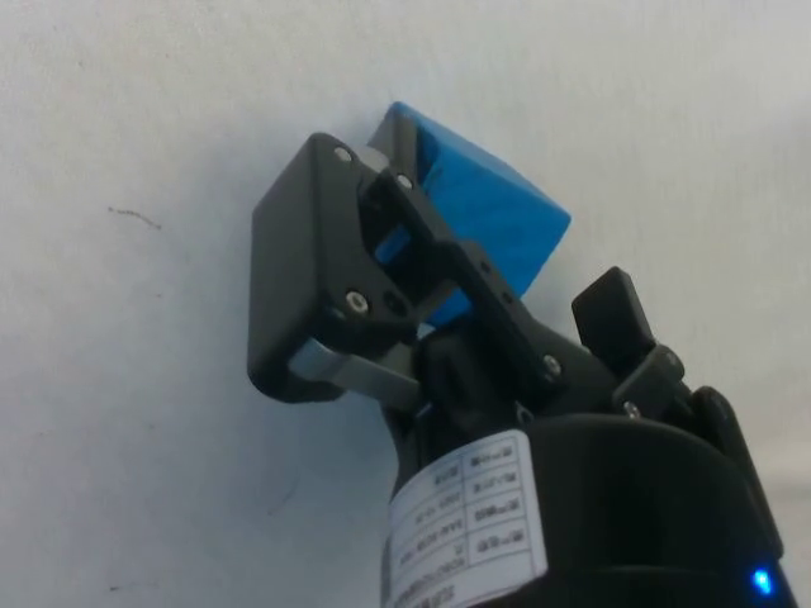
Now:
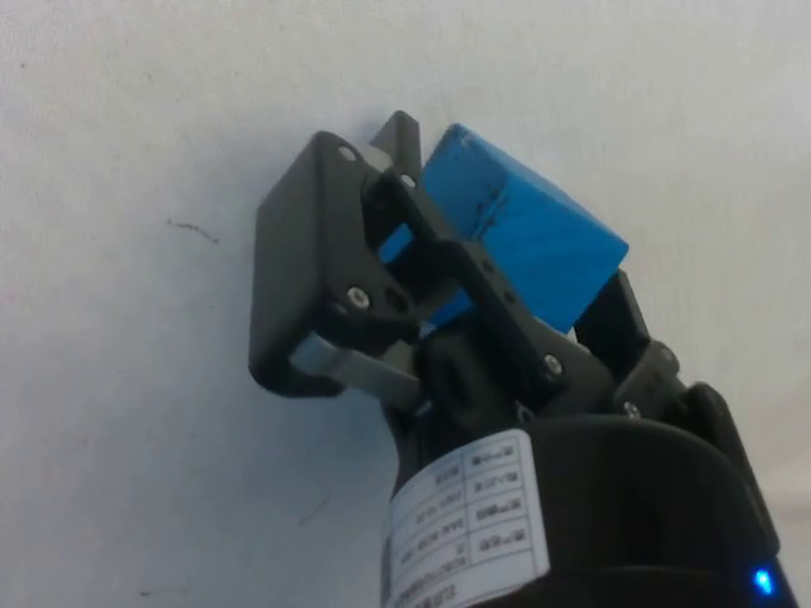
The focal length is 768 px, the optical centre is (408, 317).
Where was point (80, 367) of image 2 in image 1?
[30, 360]
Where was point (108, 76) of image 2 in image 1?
[36, 63]
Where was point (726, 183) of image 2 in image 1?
[682, 154]
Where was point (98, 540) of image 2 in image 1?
[62, 535]
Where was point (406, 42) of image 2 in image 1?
[339, 19]
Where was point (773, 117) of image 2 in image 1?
[726, 85]
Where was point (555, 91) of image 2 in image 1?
[497, 65]
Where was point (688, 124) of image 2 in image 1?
[638, 95]
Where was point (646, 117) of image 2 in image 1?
[594, 89]
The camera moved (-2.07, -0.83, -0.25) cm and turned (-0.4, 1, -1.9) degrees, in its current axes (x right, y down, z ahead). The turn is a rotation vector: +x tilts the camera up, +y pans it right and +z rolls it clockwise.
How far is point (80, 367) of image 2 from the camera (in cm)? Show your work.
In image 1: (30, 360)
Lens distortion: small
Corrected for the turn = (30, 360) rotated by (0.4, -1, 1.9) degrees = (12, 342)
Shift in x = 12 - 80 = -68 px
Pixels from centre = 12 - 408 = -396 px
Depth = (focal length × move right - pixels from centre × move ahead) / shift = (768 × (-2.07) - (-396) × (-0.25)) / (-68) = (-1589.76 - 99) / (-68) = -1688.76 / (-68) = 24.8 cm
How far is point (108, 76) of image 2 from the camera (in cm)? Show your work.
In image 1: (36, 63)
Lens distortion: small
Corrected for the turn = (36, 63) rotated by (0.4, -1, 1.9) degrees = (27, 42)
Shift in x = 27 - 108 = -81 px
Pixels from centre = 27 - 408 = -381 px
Depth = (focal length × move right - pixels from centre × move ahead) / shift = (768 × (-2.07) - (-381) × (-0.25)) / (-81) = (-1589.76 - 95.25) / (-81) = -1685.01 / (-81) = 20.8 cm
